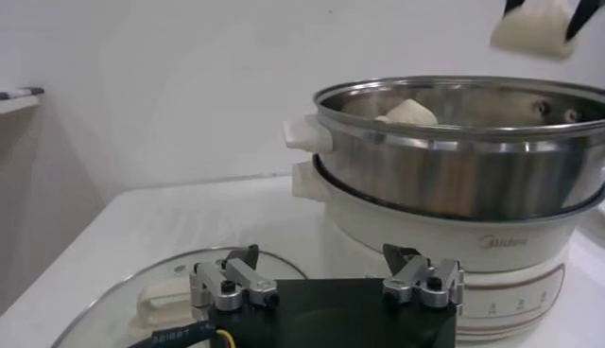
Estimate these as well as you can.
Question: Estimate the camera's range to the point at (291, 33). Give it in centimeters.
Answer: about 58.0 cm

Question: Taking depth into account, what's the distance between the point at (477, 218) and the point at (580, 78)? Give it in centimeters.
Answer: about 71.7 cm

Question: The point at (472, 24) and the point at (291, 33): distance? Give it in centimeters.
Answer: about 36.1 cm

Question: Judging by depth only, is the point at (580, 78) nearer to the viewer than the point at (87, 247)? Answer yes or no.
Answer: no

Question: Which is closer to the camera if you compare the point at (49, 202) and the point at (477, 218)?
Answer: the point at (477, 218)

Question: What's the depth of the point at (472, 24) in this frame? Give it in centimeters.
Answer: about 61.1 cm

